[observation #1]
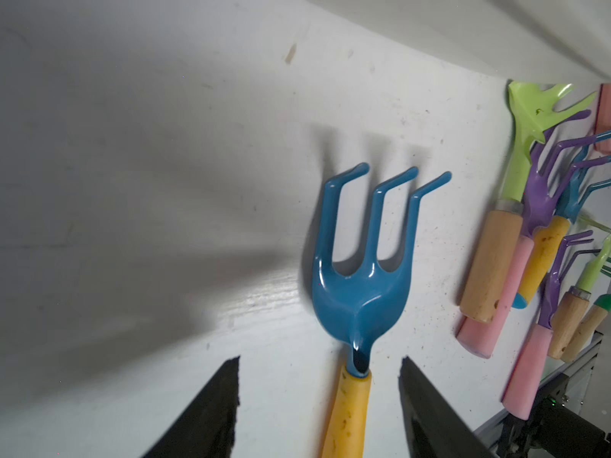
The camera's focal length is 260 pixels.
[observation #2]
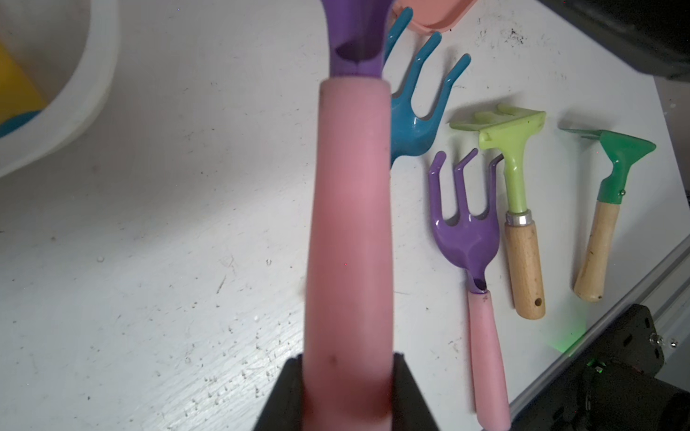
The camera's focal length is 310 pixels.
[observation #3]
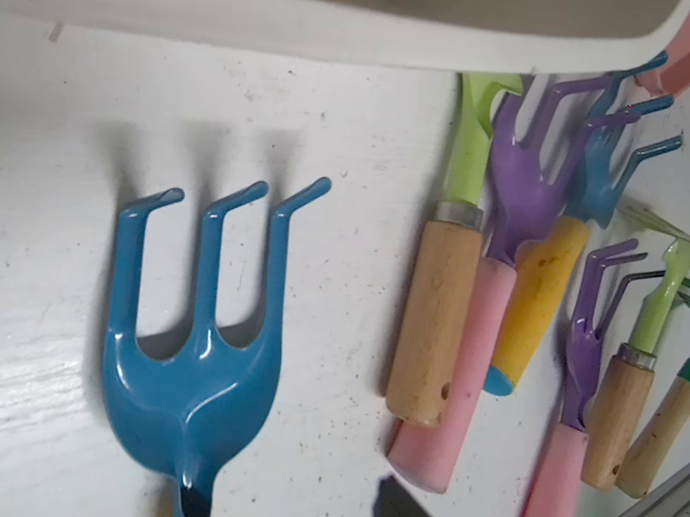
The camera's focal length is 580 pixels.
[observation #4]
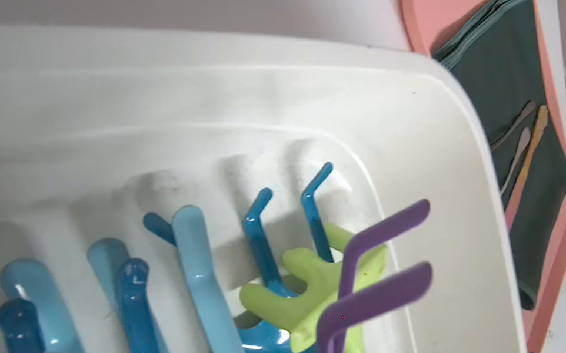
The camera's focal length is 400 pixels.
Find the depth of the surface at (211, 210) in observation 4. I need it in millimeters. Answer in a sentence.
The camera sees the surface at (211, 210) in observation 4 at a depth of 178 millimeters.
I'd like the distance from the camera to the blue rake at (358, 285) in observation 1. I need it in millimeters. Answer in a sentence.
Judging by eye, the blue rake at (358, 285) in observation 1 is 139 millimeters from the camera.
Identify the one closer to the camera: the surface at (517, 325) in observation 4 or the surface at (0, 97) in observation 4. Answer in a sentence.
Between the surface at (517, 325) in observation 4 and the surface at (0, 97) in observation 4, the one that comes first in depth is the surface at (0, 97) in observation 4.
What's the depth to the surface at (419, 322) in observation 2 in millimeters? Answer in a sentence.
The depth at the surface at (419, 322) in observation 2 is 256 millimeters.
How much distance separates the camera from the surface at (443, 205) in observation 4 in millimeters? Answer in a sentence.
Along the camera's viewing axis, the surface at (443, 205) in observation 4 is 206 millimeters out.
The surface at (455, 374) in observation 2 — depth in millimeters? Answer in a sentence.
The surface at (455, 374) in observation 2 is at a depth of 270 millimeters.
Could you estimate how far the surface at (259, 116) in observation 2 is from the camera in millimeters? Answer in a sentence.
The surface at (259, 116) in observation 2 appears at a camera distance of 208 millimeters.
